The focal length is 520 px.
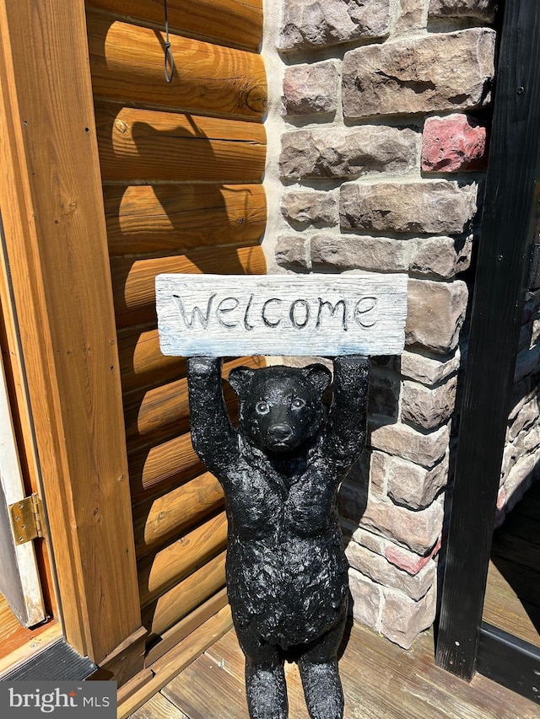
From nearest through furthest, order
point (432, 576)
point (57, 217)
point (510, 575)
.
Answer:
1. point (57, 217)
2. point (432, 576)
3. point (510, 575)

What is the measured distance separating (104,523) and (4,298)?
2.32 ft

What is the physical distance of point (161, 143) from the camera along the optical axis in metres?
1.54

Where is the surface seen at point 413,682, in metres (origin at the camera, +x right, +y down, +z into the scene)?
(0.49, 1.11, 1.78)

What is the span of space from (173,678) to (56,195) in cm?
163

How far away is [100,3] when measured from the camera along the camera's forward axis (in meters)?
1.35

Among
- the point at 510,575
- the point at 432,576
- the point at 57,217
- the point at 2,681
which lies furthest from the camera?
the point at 510,575

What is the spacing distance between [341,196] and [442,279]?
44cm

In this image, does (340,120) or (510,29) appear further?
(340,120)

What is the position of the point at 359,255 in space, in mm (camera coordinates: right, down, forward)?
(299, -345, 1722)

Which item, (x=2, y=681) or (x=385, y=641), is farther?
(x=385, y=641)

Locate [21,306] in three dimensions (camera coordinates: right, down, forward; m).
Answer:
(-0.64, -0.14, 1.33)

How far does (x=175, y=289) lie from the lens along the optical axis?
1332 millimetres

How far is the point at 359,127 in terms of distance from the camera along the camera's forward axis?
1.62 metres

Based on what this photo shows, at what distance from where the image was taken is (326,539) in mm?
1518

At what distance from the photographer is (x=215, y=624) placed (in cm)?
203

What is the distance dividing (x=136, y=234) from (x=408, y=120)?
2.89ft

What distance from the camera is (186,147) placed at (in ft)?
5.28

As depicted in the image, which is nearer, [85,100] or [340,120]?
[85,100]

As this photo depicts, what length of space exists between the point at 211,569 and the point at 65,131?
1635 mm

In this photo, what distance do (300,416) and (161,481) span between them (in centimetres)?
70

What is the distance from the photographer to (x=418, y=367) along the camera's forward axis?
1.65m

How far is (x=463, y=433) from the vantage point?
1.62m
